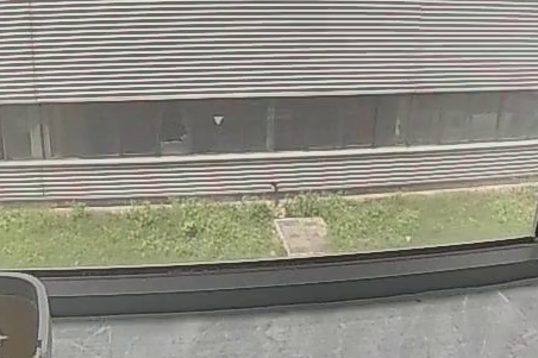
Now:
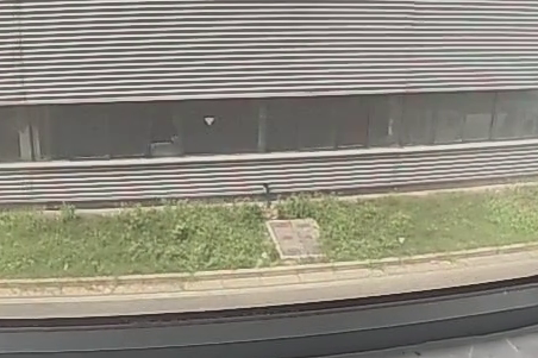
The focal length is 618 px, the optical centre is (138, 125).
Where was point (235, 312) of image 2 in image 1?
[256, 264]
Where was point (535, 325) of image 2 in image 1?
[522, 279]
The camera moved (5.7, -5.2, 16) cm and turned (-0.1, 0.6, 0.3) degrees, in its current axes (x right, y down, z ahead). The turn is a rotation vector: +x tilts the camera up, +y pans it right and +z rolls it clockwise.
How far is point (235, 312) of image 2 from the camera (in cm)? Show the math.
Match in image 1: (256, 264)
Lens distortion: too large to triangulate
Depth by eye ≈ 105.3 cm
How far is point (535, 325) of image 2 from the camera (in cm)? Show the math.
Match in image 1: (522, 279)
Lens distortion: too large to triangulate
Depth by eye ≈ 102.1 cm
